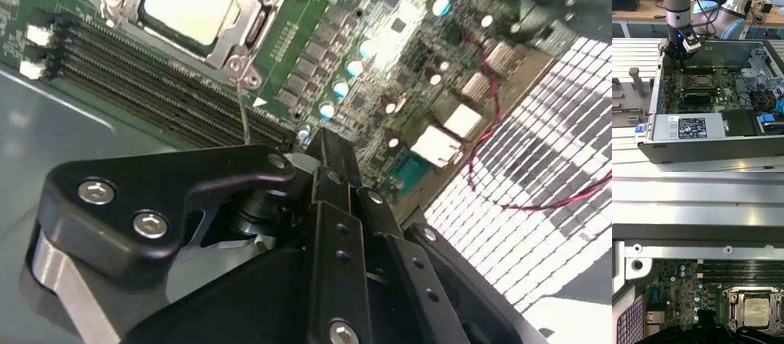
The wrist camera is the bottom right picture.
the cpu at (757, 311) or pixel (626, 265) nearer to camera
=> pixel (626, 265)
pixel (665, 257) or pixel (737, 213) nearer to camera
=> pixel (665, 257)
pixel (722, 234) or pixel (740, 194) nearer to camera
=> pixel (722, 234)
pixel (682, 264) or pixel (748, 238) nearer to camera
=> pixel (748, 238)
What's the distance between the cpu at (757, 311) and pixel (737, 213)?
=> about 6.6 in
